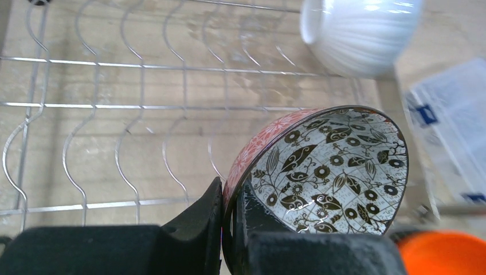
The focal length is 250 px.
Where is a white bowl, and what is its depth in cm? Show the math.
Pixel: (356, 31)
Edge pixels: (302, 38), (410, 38)
Apparent size = 410 - 302 = 108 px
Actual size ≈ 9.3 cm
Distance = focal length * actual size / apparent size = 250 * 9.3 / 108 = 21.5 cm
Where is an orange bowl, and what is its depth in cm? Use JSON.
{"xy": [444, 253], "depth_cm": 19.6}
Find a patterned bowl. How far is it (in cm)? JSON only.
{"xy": [322, 162], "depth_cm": 16.8}
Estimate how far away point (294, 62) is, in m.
0.323
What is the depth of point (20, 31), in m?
0.257
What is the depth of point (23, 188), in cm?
21.9
